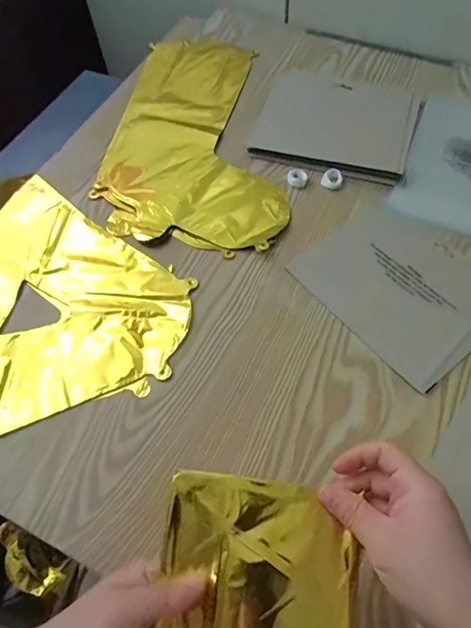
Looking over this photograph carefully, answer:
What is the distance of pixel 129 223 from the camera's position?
532 mm

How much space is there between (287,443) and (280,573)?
0.13 metres

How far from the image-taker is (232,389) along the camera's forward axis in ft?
1.38

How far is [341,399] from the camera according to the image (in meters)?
0.41

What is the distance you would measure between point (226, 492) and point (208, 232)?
314 mm

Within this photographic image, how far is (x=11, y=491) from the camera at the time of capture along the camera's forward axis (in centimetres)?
37.9

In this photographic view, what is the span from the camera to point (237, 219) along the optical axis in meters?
0.53

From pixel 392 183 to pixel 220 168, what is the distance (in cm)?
21.9

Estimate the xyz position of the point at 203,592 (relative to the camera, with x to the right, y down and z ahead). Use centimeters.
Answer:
(-2.0, 17.0, 27.0)

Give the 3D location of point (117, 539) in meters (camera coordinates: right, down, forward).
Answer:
(-0.096, 0.182, 0.358)

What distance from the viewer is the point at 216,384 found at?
1.391ft

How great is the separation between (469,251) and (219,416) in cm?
33.2

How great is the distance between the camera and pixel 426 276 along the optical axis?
479mm

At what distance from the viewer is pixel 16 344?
454 millimetres

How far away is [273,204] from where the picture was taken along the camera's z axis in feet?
1.77

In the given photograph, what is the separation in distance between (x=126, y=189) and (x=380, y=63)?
18.04 inches

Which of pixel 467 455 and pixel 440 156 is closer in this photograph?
pixel 467 455

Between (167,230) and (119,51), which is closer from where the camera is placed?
(167,230)

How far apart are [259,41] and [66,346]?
0.60m

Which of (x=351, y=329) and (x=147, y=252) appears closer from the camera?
(x=351, y=329)

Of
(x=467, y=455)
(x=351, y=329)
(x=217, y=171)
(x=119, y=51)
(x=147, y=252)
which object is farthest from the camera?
(x=119, y=51)

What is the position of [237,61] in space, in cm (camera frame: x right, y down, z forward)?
(0.4, -40.2, 70.3)

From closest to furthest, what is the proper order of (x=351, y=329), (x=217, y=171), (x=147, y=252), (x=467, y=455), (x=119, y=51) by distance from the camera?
(x=467, y=455) < (x=351, y=329) < (x=147, y=252) < (x=217, y=171) < (x=119, y=51)
